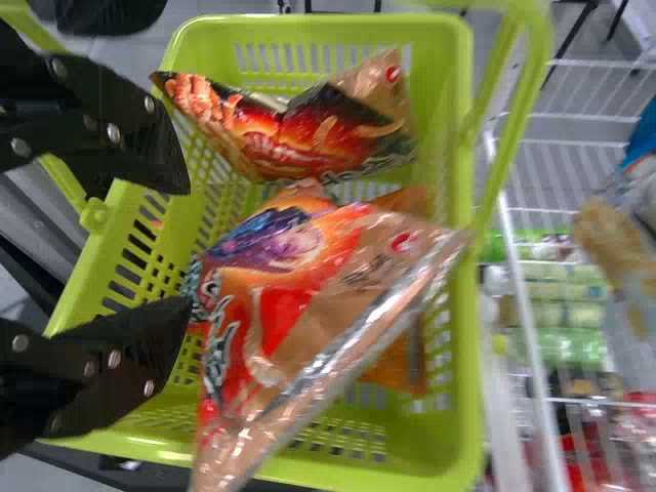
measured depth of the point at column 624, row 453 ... 39.3cm
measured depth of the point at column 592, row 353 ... 60.3cm
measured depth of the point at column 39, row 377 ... 10.9cm
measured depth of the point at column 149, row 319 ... 14.6cm
